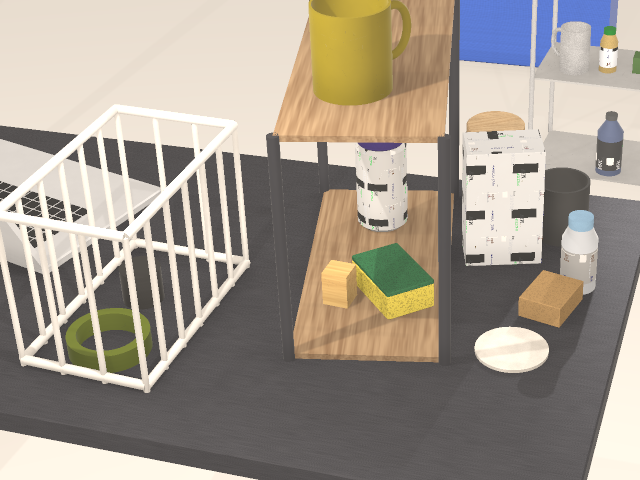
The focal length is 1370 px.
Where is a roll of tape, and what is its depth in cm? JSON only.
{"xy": [107, 323], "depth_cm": 165.5}
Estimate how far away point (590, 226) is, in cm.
163.7
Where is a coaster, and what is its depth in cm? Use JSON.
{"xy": [511, 349], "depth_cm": 158.1}
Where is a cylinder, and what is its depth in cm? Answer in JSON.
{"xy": [141, 282], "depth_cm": 167.5}
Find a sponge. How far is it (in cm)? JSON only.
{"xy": [393, 281], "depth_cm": 163.7}
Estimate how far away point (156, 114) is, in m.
1.692
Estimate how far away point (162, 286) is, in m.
1.705
